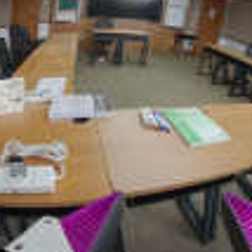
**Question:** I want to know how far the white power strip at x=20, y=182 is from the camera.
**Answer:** 50.9 cm or so.

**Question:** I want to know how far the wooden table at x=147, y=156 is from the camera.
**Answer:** 69.8 cm or so.

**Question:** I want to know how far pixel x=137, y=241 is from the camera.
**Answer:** 114.3 cm or so.

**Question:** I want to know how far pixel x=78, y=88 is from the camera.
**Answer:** 311.3 cm or so.

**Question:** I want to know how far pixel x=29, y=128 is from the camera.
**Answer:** 79.2 cm or so.

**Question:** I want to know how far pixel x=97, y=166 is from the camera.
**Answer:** 64.6 cm or so.

